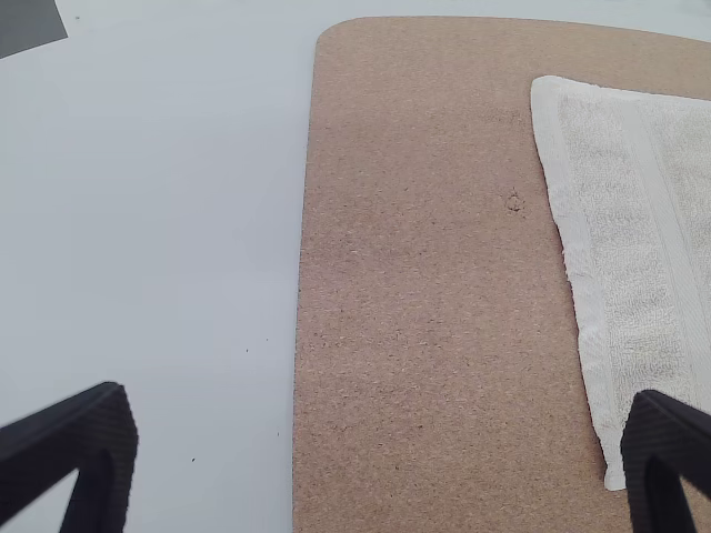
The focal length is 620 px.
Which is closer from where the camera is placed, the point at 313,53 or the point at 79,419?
the point at 79,419

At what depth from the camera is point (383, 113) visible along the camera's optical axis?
382 millimetres

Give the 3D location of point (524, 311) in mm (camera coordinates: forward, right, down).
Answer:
(310, 73, 18)

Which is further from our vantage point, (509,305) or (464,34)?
(464,34)

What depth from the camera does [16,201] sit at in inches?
14.20

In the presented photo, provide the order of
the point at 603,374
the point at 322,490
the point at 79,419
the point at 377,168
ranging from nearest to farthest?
the point at 79,419 → the point at 322,490 → the point at 603,374 → the point at 377,168

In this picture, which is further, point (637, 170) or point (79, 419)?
point (637, 170)

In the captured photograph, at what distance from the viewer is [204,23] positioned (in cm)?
44.7

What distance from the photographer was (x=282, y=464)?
27.2 cm

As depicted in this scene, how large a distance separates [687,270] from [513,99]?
16.2 centimetres

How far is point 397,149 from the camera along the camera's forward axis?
0.366m

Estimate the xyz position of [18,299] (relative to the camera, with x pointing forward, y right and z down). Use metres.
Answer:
(0.320, -0.229, 0.014)

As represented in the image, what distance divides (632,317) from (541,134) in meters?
0.134

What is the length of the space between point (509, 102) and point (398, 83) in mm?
76

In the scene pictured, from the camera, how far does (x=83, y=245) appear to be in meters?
0.338

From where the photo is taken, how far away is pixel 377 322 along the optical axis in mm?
308

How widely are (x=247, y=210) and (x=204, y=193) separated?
32 mm

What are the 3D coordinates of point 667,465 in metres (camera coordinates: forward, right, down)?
(0.085, 0.046, 0.030)

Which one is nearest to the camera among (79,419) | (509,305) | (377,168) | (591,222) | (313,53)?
(79,419)

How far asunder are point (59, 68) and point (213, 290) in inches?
11.60

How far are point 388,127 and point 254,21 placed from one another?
168 millimetres

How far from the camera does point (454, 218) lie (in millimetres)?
339

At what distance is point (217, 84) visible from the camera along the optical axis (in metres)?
0.405
